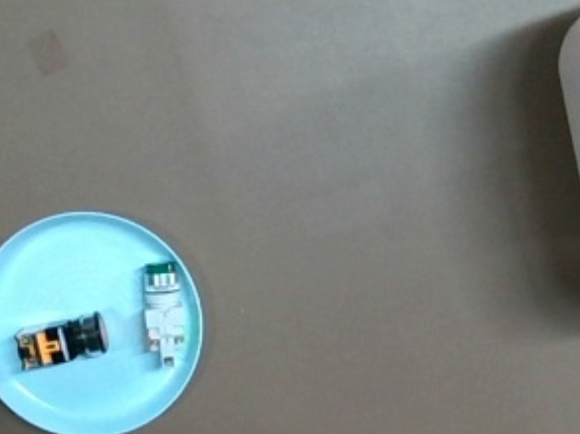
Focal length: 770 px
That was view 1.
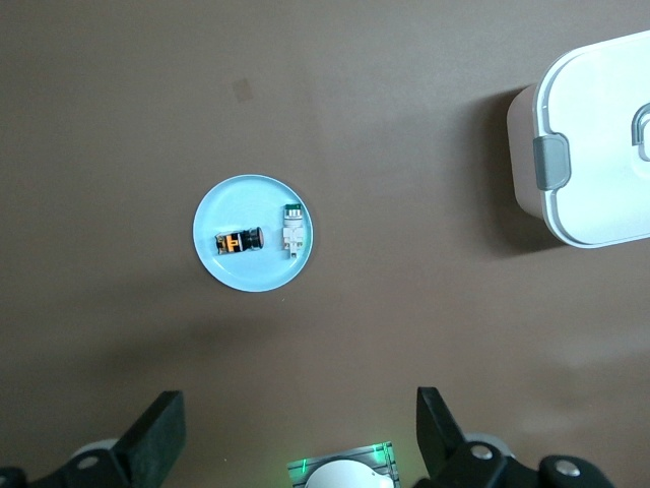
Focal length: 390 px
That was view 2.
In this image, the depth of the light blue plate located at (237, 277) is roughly 0.636 meters.
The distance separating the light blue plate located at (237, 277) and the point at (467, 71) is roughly 0.473 meters.
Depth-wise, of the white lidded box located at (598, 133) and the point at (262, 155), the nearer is the white lidded box located at (598, 133).
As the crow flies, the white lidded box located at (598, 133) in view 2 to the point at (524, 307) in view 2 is 0.314 meters.
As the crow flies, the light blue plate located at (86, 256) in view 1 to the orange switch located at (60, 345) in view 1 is 0.074 meters.
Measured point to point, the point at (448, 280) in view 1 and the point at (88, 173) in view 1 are 0.306 meters apart.
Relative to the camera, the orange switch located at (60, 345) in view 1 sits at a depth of 0.590 meters.
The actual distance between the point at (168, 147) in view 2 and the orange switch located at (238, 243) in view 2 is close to 0.178 meters.
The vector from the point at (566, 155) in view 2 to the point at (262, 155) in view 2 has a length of 0.407 meters.
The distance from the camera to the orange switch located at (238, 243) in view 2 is 0.613 meters.
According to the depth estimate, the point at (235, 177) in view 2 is 0.596 meters from the camera.
